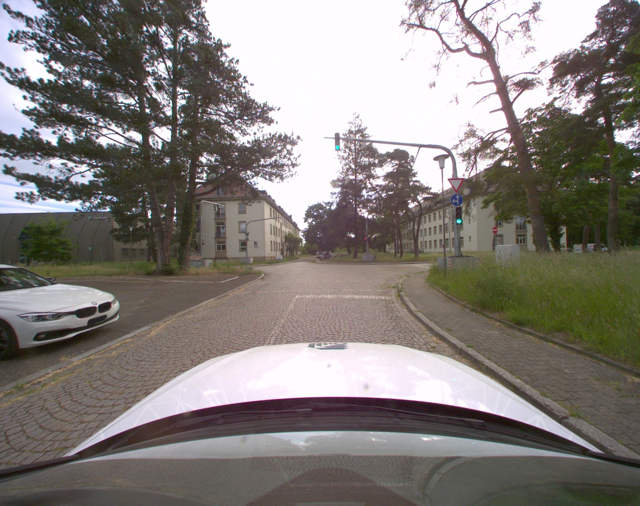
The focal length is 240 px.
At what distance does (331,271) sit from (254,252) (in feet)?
96.5

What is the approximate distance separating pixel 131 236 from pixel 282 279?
34.6 meters

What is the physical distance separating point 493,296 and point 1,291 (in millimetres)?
9280

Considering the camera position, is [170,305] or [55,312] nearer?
[55,312]

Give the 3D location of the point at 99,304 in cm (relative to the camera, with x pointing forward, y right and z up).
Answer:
(464, -436, -100)

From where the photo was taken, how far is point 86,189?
11.8m

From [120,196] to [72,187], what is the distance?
6.78 ft

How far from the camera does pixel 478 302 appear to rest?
5591 mm

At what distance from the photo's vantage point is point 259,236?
44858 mm

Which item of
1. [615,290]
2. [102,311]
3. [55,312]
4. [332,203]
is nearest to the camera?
[615,290]

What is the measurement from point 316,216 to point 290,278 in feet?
137

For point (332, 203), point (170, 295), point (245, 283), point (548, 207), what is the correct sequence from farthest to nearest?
point (332, 203) → point (548, 207) → point (245, 283) → point (170, 295)

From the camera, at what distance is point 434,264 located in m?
12.1

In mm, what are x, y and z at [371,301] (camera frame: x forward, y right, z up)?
(7384, 1464, -1524)

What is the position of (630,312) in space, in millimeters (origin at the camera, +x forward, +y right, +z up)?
(3121, 3987, -784)

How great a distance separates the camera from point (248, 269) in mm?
17490

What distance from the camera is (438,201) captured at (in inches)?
1168

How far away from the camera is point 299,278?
47.2 ft

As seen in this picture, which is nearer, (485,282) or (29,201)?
(485,282)

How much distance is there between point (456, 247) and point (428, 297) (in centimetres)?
5206

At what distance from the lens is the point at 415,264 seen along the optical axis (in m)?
25.9

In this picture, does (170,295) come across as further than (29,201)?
No

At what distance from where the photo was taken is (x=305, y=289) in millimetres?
9874
